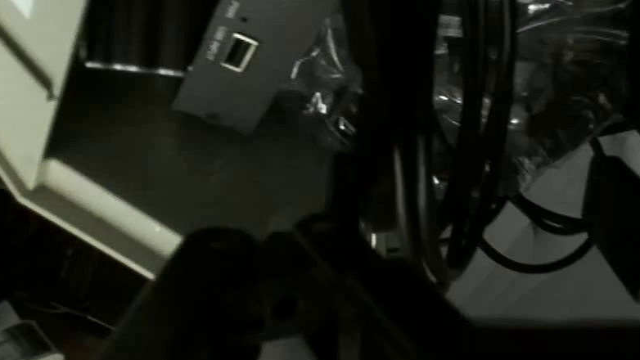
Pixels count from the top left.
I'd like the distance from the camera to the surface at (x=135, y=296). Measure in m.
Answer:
The surface at (x=135, y=296) sits about 0.374 meters away.
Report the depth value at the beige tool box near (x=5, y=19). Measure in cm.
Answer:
18.4 centimeters or so.
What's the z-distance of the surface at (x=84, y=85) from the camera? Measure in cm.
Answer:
The surface at (x=84, y=85) sits about 22.5 centimeters away.
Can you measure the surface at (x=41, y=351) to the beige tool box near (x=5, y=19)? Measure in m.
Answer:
About 0.167 meters apart.
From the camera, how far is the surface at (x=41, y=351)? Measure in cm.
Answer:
The camera is 28.8 centimeters from the surface at (x=41, y=351).
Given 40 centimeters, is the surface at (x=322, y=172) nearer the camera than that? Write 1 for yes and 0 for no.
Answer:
1
